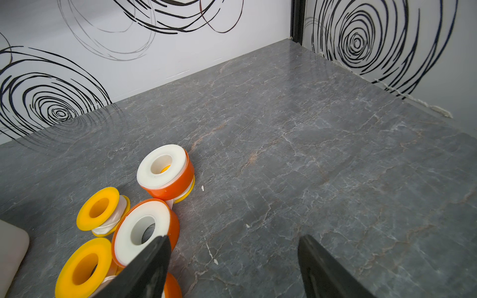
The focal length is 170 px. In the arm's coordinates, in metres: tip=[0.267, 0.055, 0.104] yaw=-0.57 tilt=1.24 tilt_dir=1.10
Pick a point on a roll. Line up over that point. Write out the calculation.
Roll: pixel (151, 211)
Going straight down, the gripper lands at: (260, 275)
Error right in the image ≈ -0.126 m
Error up in the image ≈ 0.061 m
Image right, in the arm's axes = (cos(yaw), sin(yaw)) = (cos(-0.57), sin(-0.57)) = (0.842, -0.540)
Image up, in the arm's axes = (-sin(yaw), cos(yaw)) = (0.540, 0.842)
Move = error right · image right + error up · image up = -0.126 · (0.842, -0.540) + 0.061 · (0.540, 0.842) = (-0.073, 0.119) m
Target = tip + move = (0.267, 0.055) + (-0.073, 0.119) = (0.194, 0.174) m
Length of the move = √((-0.073)² + 0.119²) = 0.140 m
Already lined up (within 0.02 m)? 0.140 ≥ 0.02, so no
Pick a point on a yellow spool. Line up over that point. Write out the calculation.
Yellow spool: pixel (77, 283)
Going straight down, the gripper lands at: (260, 275)
Error right in the image ≈ -0.190 m
Error up in the image ≈ -0.006 m
Image right, in the arm's axes = (cos(yaw), sin(yaw)) = (cos(-0.57), sin(-0.57)) = (0.842, -0.540)
Image up, in the arm's axes = (-sin(yaw), cos(yaw)) = (0.540, 0.842)
Move = error right · image right + error up · image up = -0.190 · (0.842, -0.540) + (-0.006) · (0.540, 0.842) = (-0.163, 0.098) m
Target = tip + move = (0.267, 0.055) + (-0.163, 0.098) = (0.104, 0.153) m
Length of the move = √((-0.163)² + 0.098²) = 0.190 m
Already lined up (within 0.02 m)? 0.190 ≥ 0.02, so no
